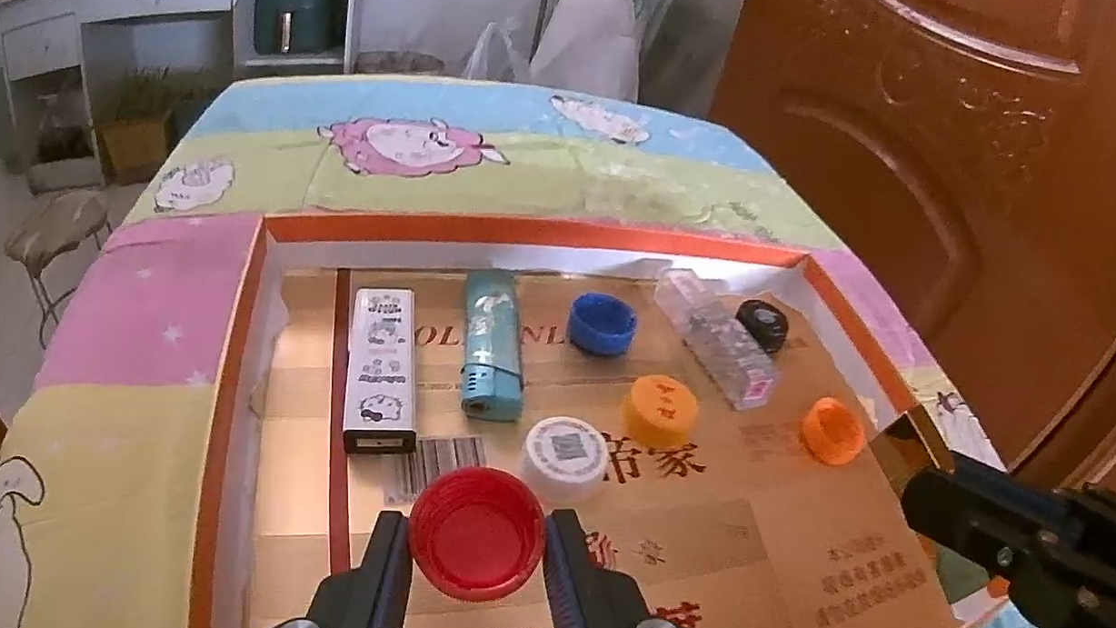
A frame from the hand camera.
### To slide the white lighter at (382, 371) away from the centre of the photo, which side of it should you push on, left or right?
right

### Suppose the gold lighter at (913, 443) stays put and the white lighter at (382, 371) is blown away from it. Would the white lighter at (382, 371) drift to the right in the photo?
no

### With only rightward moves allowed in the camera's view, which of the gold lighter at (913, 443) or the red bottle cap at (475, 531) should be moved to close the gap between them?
the red bottle cap

